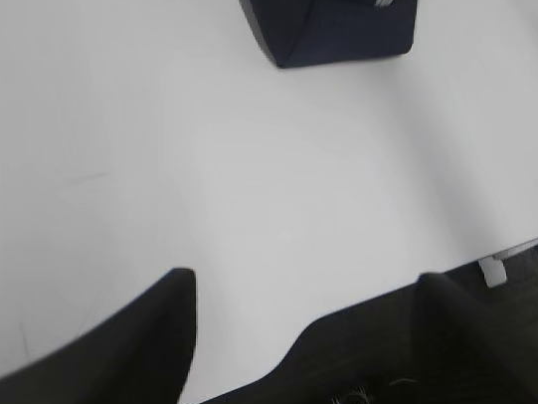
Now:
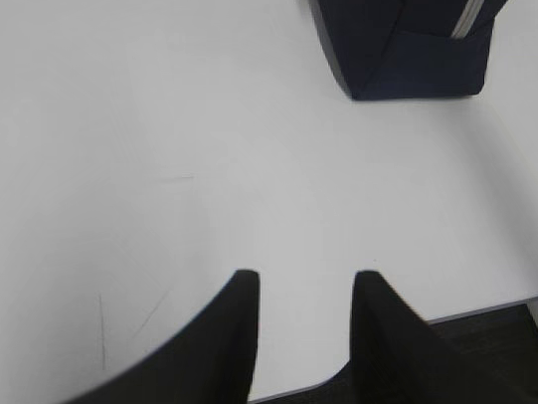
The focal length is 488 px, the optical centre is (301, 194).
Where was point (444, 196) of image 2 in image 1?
[375, 169]
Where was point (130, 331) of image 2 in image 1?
hidden
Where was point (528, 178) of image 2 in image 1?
[457, 142]
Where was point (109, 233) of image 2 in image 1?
[21, 244]
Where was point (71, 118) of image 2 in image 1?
out of view
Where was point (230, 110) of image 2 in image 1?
[144, 89]
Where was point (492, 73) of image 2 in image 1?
[421, 27]
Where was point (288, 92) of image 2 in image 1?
[208, 62]
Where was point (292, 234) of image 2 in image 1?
[223, 225]
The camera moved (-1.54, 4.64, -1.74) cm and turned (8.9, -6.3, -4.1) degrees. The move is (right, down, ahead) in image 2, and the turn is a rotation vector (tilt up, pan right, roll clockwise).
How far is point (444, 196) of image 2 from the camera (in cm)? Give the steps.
In image 1: (375, 169)
Lens distortion: small
Corrected for the turn = (375, 169) rotated by (-8.9, 6.3, 4.1) degrees = (431, 253)
Shift in y = 253 - 196 = 57 px
Pixels from centre = 253 - 194 = 59 px
Depth = (focal length * move down - pixels from centre * move ahead) / shift = (488 * 4.64 - 59 * (-1.74)) / 57 = (2264.32 - (-102.66)) / 57 = 2366.98 / 57 = 41.5 cm
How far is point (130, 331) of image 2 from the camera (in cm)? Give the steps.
In image 1: hidden, so can't triangulate
Depth ≈ 32.9 cm
